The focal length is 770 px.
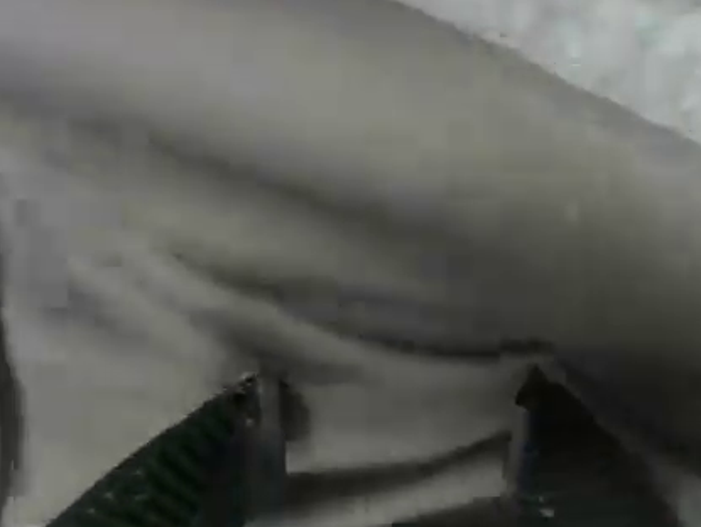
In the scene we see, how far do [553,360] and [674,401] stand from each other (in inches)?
0.83

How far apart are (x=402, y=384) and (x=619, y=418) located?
3.6 cm

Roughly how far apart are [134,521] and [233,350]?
44 millimetres

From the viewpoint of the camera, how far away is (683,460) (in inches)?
5.16

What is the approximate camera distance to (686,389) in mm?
128

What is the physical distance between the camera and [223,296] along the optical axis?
13.0 cm

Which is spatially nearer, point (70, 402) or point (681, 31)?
point (681, 31)

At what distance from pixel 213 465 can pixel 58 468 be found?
0.052 metres

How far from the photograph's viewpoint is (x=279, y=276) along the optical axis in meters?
0.127

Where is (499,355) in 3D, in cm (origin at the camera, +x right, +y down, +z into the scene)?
(2.5, 1.5, 12.8)

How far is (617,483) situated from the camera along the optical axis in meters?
0.100

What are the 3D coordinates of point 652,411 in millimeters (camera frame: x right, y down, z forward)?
(50, 24, 129)

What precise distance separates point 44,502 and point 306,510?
5.1 cm

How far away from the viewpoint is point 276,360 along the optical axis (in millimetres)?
132

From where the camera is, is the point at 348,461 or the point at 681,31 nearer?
the point at 681,31

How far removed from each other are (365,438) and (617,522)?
0.164ft

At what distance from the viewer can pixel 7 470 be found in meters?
0.143

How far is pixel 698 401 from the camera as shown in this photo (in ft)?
0.421

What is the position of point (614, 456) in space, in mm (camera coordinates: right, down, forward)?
(36, 26, 105)

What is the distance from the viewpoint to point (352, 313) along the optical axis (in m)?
0.129

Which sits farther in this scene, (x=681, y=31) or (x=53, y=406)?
(x=53, y=406)
